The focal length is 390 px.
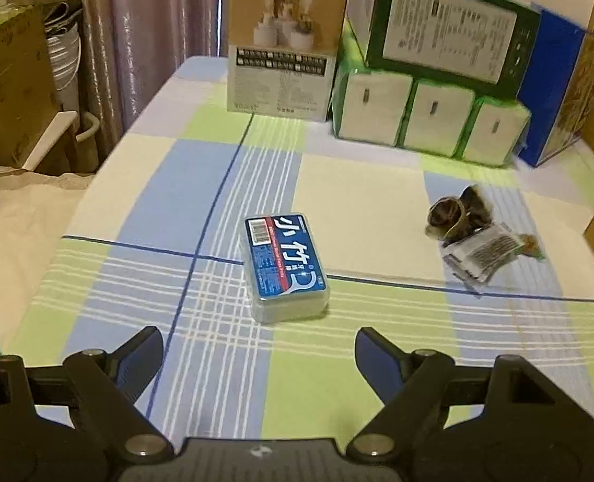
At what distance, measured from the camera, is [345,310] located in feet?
0.977

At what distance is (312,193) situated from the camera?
1.283ft

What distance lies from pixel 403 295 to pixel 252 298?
4.98 inches

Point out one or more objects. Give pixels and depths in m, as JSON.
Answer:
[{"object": "floss-pick box", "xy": [286, 268], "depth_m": 0.281}]

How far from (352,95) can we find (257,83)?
12.1 centimetres

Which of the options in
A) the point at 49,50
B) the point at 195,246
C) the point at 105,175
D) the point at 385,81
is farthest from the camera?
the point at 49,50

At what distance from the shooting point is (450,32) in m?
0.367

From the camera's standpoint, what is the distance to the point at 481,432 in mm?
60

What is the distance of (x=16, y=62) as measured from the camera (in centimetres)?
77.5

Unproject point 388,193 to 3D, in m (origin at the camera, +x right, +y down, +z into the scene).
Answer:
(0.098, -0.050, 0.408)

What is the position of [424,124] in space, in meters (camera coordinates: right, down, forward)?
(0.159, -0.142, 0.447)

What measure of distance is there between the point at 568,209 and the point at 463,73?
238mm

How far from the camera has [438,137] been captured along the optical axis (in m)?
0.458

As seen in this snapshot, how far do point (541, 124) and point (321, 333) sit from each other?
445 mm

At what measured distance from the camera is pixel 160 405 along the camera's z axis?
0.731ft

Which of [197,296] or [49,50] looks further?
[49,50]

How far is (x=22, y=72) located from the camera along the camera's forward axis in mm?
812

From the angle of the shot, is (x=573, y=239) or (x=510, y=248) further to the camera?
(x=573, y=239)
